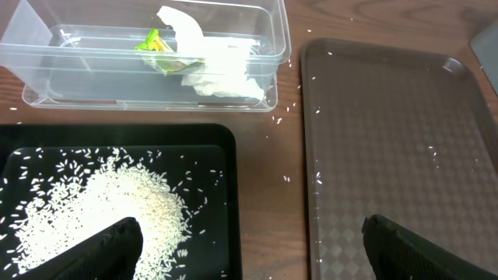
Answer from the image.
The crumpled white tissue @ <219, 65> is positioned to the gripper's left.
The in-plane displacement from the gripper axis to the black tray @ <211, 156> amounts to 4.9 centimetres to the left and 8.7 centimetres down.
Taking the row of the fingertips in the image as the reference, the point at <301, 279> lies below it.
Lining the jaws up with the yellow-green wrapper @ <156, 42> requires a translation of 13.3 centimetres to the left and 4.0 centimetres up.
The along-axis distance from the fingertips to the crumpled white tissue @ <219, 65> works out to 21.2 centimetres.
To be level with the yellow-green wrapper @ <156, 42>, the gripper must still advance 30.8 centimetres.
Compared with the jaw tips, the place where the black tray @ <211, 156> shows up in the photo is higher.
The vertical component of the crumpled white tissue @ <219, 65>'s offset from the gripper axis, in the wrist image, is 2.4 centimetres up.
